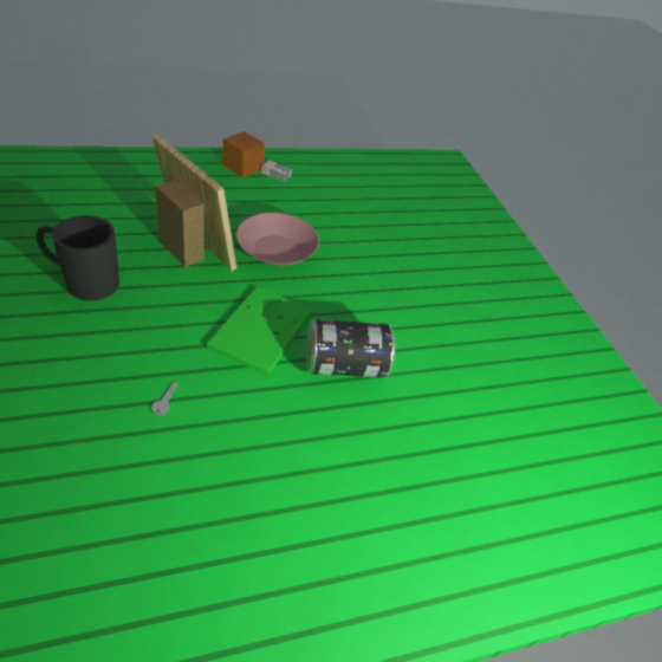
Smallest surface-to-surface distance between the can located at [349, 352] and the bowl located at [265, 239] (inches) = 5.5
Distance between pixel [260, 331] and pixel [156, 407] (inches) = 7.2
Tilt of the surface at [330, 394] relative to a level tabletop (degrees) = 0
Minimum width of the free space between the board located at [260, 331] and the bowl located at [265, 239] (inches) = 1.6
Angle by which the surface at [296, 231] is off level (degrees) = 43
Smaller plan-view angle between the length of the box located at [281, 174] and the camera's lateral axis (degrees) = 27
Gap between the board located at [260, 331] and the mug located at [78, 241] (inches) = 6.6
